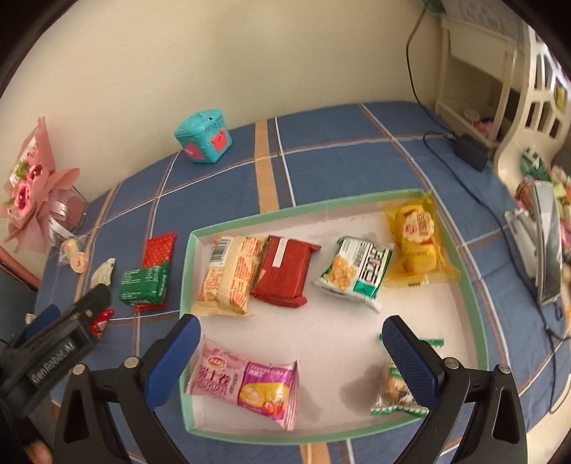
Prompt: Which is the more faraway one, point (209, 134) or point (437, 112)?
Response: Point (437, 112)

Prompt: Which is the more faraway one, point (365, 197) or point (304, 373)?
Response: Point (365, 197)

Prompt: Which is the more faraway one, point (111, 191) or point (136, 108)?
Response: Point (111, 191)

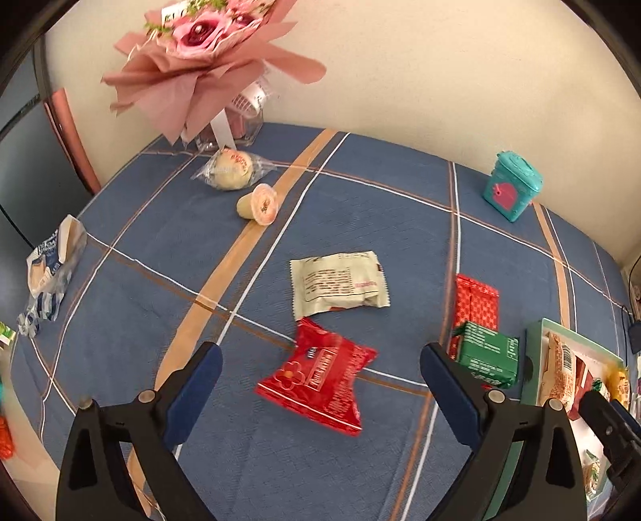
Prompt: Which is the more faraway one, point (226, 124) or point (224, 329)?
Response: Point (226, 124)

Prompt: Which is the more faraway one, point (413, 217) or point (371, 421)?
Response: Point (413, 217)

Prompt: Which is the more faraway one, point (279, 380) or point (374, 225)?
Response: Point (374, 225)

